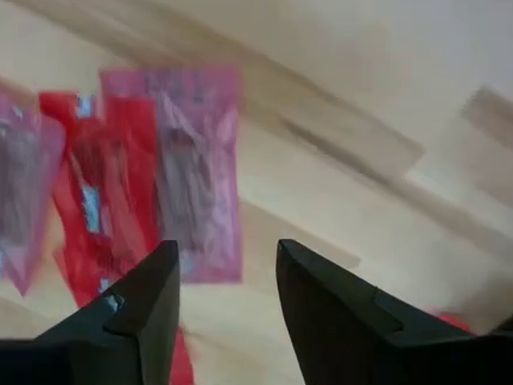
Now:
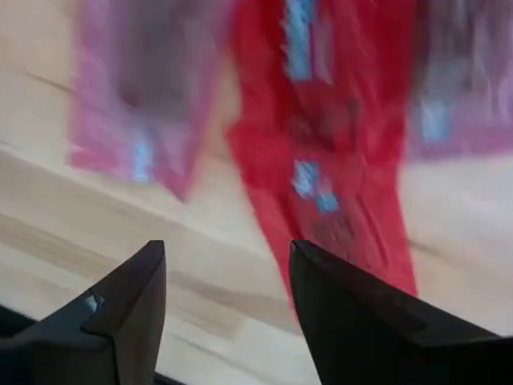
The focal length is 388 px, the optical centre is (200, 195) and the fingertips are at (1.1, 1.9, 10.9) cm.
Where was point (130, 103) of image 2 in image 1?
out of view
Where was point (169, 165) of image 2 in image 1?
[13, 271]
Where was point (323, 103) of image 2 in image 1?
[111, 247]
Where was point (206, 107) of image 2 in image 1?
[39, 238]
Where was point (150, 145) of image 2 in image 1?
out of view
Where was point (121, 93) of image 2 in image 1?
out of view
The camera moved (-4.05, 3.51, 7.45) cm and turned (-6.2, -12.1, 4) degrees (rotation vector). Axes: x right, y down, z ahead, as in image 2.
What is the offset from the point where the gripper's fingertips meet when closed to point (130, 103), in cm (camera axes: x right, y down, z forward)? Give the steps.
In image 1: out of view, so can't triangulate
Depth: about 14.2 cm
Right of the camera = (x - centre x) * depth / focal length = (130 - 200) * 14.2 / 388 = -2.6 cm
Down from the camera = (y - centre y) * depth / focal length = (103 - 195) * 14.2 / 388 = -3.4 cm
From the fingertips = (right, down, depth) - fingertips = (-2.6, -3.4, 14.2) - (1.1, 1.9, 10.9) = (-3.7, -5.3, 3.3) cm
Between the fingers? no
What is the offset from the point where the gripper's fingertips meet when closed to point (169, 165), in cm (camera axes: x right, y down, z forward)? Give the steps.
In image 1: (13, 271)
Lens distortion: small
With the camera's turn undone = (13, 271) rotated by (6.2, 12.1, -4) degrees = (112, 233)
Parallax in y = 233 - 165 = 68 px
Pixels from centre = 233 - 195 = 38 px
Depth = (focal length * move down - pixels from centre * move ahead) / parallax = (388 * 3.51 - 38 * 7.45) / 68 = (1361.88 - 283.1) / 68 = 1078.78 / 68 = 15.9 cm
Right of the camera = (x - centre x) * depth / focal length = (169 - 200) * 15.9 / 388 = -1.3 cm
Down from the camera = (y - centre y) * depth / focal length = (165 - 195) * 15.9 / 388 = -1.2 cm
From the fingertips = (right, down, depth) - fingertips = (-1.3, -1.2, 15.9) - (1.1, 1.9, 10.9) = (-2.4, -3.1, 5.0) cm
Between the fingers? no
